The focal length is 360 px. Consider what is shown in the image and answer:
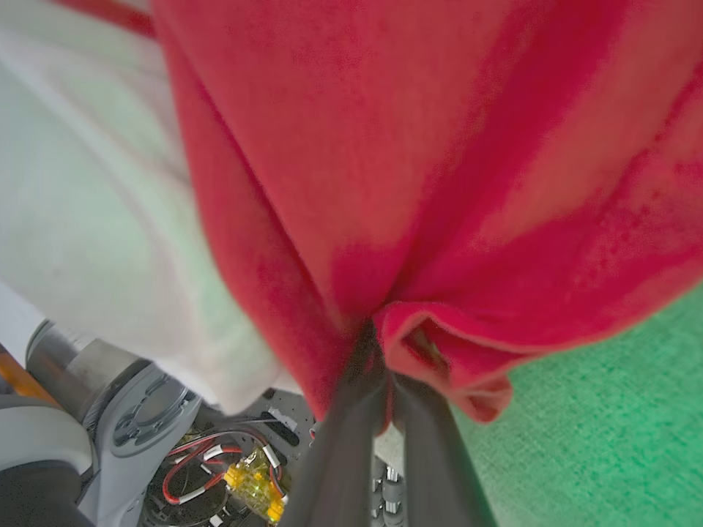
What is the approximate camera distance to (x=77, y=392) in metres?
0.329

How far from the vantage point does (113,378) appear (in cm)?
33.6

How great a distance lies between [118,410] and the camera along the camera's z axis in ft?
1.143

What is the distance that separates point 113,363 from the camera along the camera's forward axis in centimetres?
34.0

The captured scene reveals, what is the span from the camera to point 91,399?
328 mm
